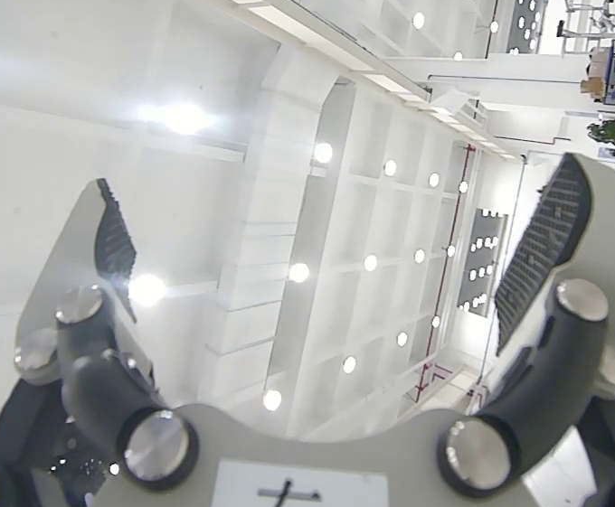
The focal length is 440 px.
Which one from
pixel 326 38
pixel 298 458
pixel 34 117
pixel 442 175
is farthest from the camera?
pixel 442 175

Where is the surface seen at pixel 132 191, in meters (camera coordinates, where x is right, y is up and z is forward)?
(-1.246, 0.442, 3.094)

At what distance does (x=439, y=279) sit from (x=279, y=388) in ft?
9.944

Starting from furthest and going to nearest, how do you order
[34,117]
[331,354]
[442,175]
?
[442,175], [331,354], [34,117]

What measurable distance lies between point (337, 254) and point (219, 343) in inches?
64.01

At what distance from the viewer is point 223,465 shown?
6.4cm

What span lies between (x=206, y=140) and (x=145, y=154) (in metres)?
0.545

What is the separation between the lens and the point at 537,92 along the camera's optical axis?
4468 millimetres

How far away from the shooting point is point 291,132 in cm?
375.6

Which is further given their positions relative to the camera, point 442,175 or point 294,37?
point 442,175

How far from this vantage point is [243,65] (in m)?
3.411

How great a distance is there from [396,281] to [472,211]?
164.4 centimetres

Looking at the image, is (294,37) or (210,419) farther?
(294,37)

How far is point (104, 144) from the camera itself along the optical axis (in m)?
2.832

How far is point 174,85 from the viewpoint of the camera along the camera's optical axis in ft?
9.953

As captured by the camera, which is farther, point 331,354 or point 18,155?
point 331,354

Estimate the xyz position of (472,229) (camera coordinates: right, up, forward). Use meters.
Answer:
(2.427, 0.359, 6.324)

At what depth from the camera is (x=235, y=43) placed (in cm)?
327.9

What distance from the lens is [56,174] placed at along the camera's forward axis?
2695 millimetres

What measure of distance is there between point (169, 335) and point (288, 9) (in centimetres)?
273.6

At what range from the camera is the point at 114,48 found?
2643 millimetres

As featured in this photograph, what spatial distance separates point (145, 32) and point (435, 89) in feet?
11.124

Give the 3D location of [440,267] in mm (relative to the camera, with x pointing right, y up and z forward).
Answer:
(1989, -190, 6502)
